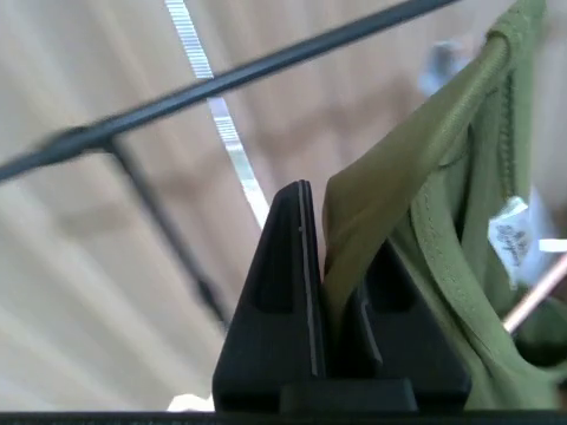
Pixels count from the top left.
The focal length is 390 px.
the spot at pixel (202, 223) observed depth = 841 millimeters.
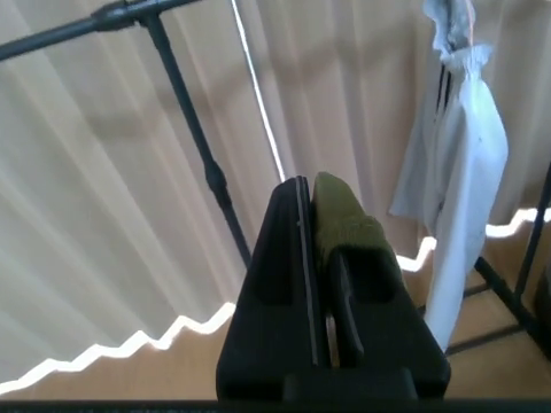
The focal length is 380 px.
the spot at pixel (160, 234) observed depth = 1067 millimeters.
